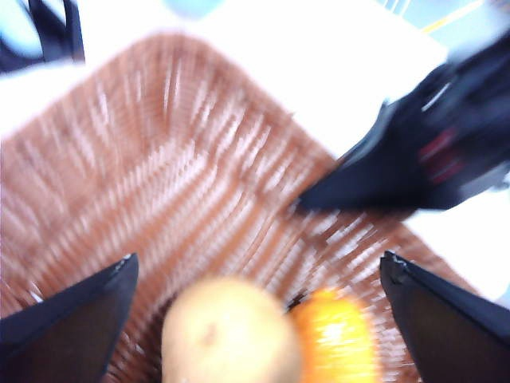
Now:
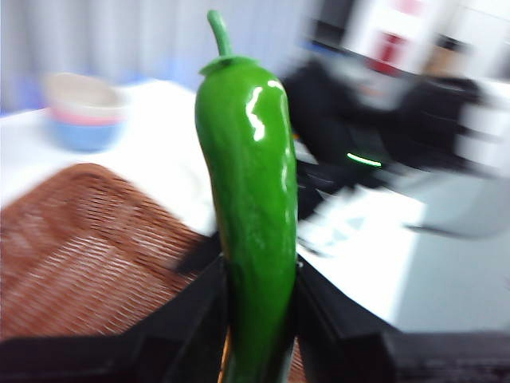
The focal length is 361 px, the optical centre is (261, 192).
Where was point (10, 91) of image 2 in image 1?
out of view
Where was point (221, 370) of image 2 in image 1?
moved
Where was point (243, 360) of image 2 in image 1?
moved
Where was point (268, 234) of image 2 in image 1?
moved
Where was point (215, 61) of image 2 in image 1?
out of view
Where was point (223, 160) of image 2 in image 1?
moved
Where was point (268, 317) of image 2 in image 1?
moved
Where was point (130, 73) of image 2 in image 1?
out of view
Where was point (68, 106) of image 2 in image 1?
out of view
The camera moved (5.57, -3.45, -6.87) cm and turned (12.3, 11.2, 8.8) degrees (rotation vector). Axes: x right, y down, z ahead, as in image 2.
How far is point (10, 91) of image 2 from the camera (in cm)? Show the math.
Same point in image 1: out of view, so can't triangulate
Depth by eye ≈ 70.7 cm
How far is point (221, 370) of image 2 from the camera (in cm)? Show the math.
Same point in image 1: it moved, so can't triangulate
Depth by eye ≈ 12.1 cm
